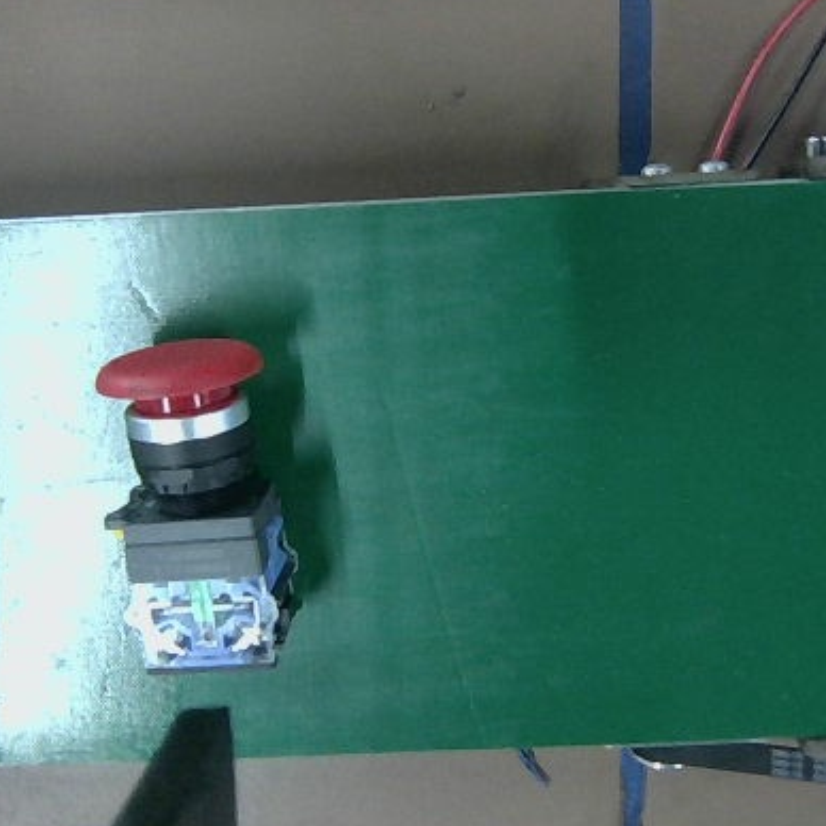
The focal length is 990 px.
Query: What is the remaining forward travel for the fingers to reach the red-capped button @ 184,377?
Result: Something like 77 mm.
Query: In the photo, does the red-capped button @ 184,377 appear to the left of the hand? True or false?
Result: True
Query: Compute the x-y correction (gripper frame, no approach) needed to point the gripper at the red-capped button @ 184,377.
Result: You'd move 76 mm to the left and 47 mm up.
